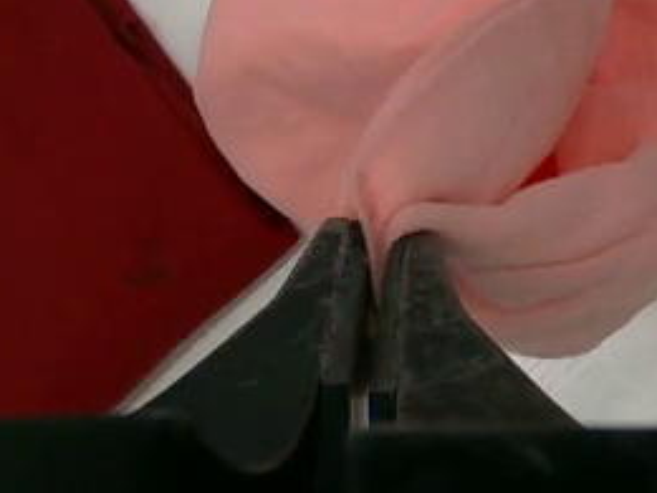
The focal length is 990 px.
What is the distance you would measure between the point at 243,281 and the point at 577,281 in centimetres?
26.0

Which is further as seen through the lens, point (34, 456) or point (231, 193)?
point (231, 193)

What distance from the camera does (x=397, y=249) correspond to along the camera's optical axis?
0.128 metres

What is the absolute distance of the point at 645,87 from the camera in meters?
0.286

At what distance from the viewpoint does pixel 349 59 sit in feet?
0.950

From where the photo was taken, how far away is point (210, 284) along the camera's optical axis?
41.3cm

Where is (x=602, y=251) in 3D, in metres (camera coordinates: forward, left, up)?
(0.163, -0.046, -0.001)

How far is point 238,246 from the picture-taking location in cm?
40.8

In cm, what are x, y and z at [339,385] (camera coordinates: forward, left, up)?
(8.8, -0.1, -1.2)

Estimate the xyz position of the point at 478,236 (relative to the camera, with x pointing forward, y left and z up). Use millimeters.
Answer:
(145, -22, 2)

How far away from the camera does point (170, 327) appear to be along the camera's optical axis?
1.379ft

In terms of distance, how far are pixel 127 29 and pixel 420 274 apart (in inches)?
13.77

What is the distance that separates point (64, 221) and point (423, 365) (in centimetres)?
36.0

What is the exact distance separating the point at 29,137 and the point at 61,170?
0.023 m

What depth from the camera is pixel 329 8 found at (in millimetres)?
292

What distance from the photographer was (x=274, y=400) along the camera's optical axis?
0.278 ft

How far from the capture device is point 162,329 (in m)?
0.421

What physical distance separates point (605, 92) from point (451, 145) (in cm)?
15.0

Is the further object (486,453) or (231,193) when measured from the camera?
(231,193)
